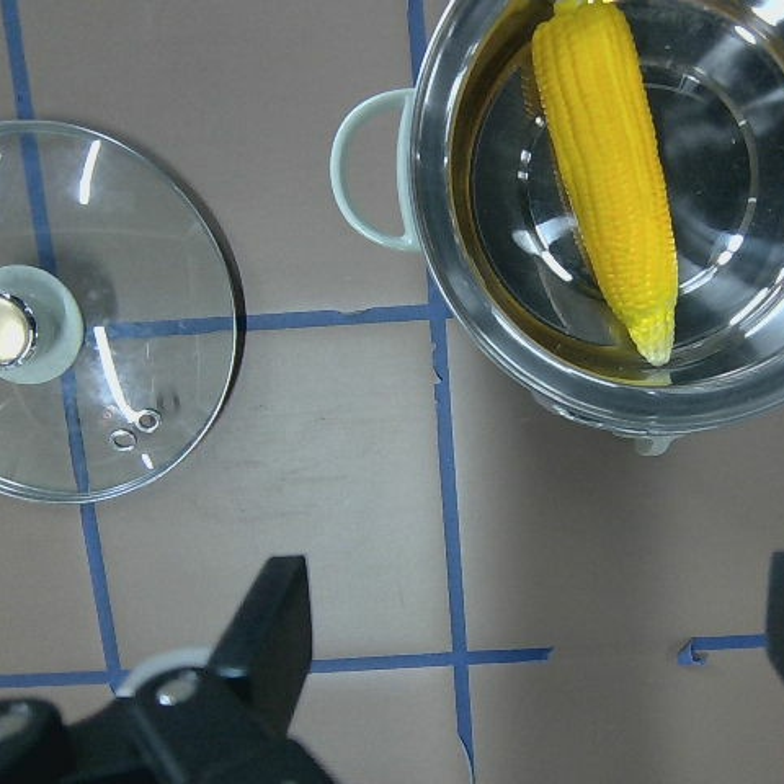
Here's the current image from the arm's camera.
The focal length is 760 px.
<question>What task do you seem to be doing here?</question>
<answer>I seem to be doing a toy cooking task, either putting corn into a pot or taking it out.</answer>
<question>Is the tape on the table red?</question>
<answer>No, it's blue.</answer>
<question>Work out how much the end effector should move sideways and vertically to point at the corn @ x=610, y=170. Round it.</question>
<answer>2 inches right / 4 inches up</answer>
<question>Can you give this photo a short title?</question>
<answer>Cooking Pot and Glass Lid</answer>
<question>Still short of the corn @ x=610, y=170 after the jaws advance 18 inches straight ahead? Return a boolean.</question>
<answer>false</answer>
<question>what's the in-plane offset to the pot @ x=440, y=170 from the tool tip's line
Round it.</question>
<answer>1 inch left / 4 inches up</answer>
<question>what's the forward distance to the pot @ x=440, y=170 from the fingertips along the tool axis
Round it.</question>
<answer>about 8 inches</answer>
